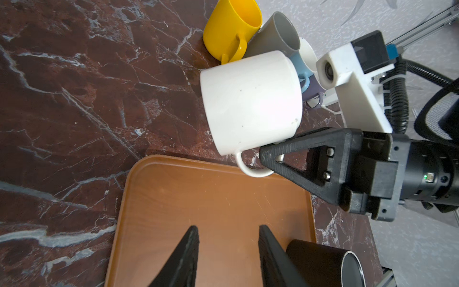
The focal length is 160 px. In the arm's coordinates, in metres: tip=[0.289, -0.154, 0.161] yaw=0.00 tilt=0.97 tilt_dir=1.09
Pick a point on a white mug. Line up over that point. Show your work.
White mug: at (250, 104)
Where the gripper would land: (162, 221)
Gap right in the image ≈ 0.021 m
Gap up in the image ≈ 0.089 m
Image right, in the arm's axes = (cos(yaw), sin(yaw)) = (cos(0.00), sin(0.00)) = (1.000, 0.000)
Image up, in the arm's axes = (-sin(yaw), cos(yaw)) = (0.000, 1.000)
Move = gap right · image right + gap up · image up = 0.021 · (1.000, 0.000) + 0.089 · (0.000, 1.000) = (0.021, 0.089) m
Goal = tip + move = (0.289, -0.154) + (0.021, 0.089) = (0.310, -0.065) m
Distance to move = √(0.021² + 0.089²) = 0.091 m
Lined up before moving (within 0.02 m)? 0.091 ≥ 0.02, so no
